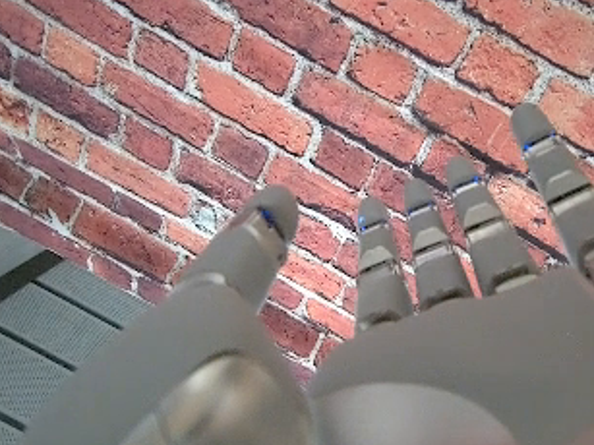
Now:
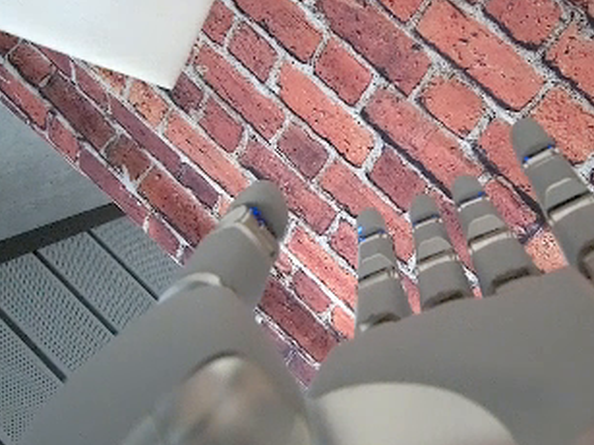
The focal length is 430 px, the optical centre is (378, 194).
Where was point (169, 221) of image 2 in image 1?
[114, 256]
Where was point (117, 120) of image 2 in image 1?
[30, 163]
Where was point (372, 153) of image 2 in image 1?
[313, 139]
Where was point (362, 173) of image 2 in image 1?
[307, 161]
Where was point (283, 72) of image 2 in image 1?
[200, 74]
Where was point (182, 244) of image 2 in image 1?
[135, 276]
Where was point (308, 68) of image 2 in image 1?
[226, 65]
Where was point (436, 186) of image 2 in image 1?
[384, 158]
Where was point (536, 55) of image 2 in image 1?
[457, 5]
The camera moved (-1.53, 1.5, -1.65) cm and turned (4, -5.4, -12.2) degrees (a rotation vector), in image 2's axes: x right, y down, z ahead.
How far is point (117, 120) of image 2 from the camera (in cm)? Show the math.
In image 1: (30, 163)
Lens distortion: small, but non-square pixels can throw off triangulation
Depth ≈ 83.2 cm
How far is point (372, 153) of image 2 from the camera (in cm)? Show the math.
In image 1: (313, 139)
Lens distortion: small
Without the rotation = (313, 139) rotated by (-4, 5.4, 12.2) degrees = (364, 161)
Shift in x = 364 − 372 = -8 px, too small to triangulate
Depth ≈ 65.6 cm
